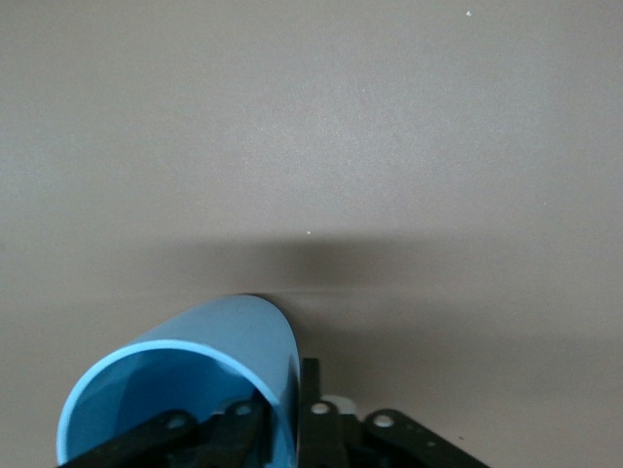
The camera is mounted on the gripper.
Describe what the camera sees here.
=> A light blue, cup-like object lies tilted near the bottom of the view, with its open end facing the camera. Black gripper fingers with metal screws reach in from the bottom edge, one of them inside the opening and the other beside the outer wall. The rest of the view is a plain greyish-beige surface with soft shadows and a few tiny specks.
What's the depth of the blue cup at (184, 380) in this frame?
=> 19.3 centimetres
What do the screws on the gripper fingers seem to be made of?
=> They look like silver-coloured metal.
